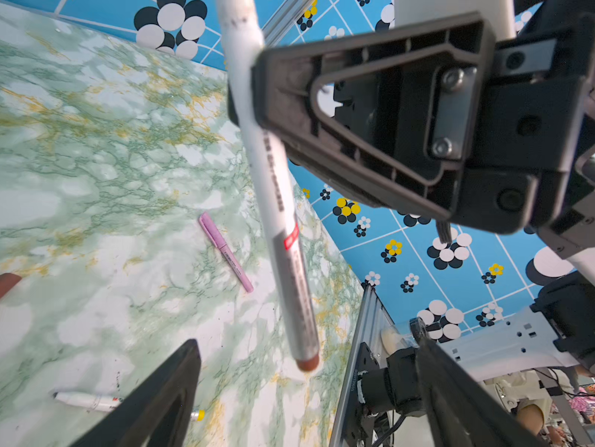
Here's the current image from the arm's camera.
### If the pink pen at pixel 208,227 were knocked straight sideways toward the farther of the photo's left and right edges, which edge would it head for, left or right?
right

### Sweeping upward from the bottom border of the picture, would the white pen at pixel 243,41 be reached before the pink pen at pixel 208,227?
no

### Assuming x increases rightward, does the pink pen at pixel 208,227 have a smaller x-coordinate than the image's centre pixel?
yes

